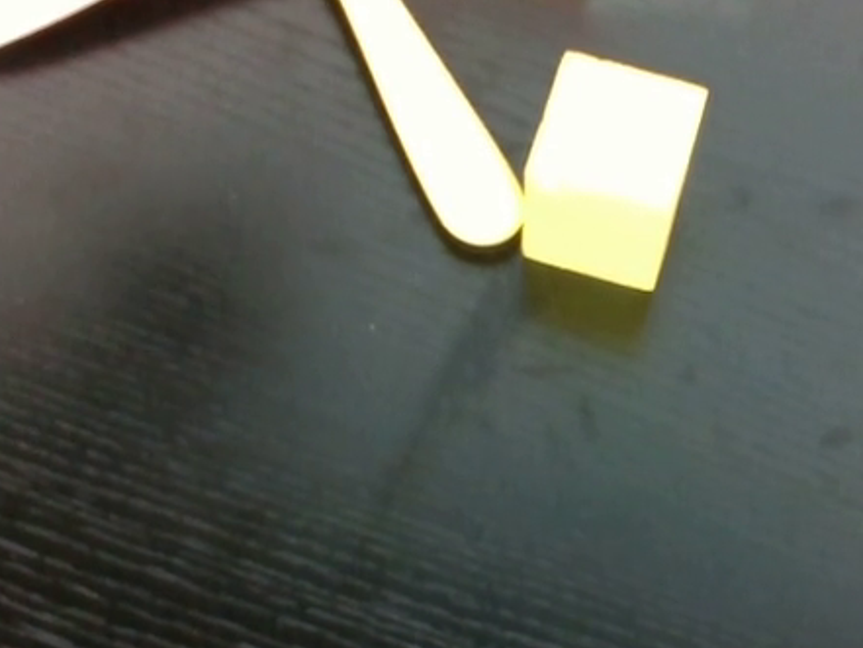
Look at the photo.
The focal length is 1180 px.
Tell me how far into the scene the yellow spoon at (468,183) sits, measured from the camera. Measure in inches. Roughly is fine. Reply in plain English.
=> It's 12 inches away.
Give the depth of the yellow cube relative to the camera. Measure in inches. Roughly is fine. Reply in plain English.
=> Its depth is about 11 inches.
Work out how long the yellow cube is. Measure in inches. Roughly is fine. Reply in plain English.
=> around 2 inches
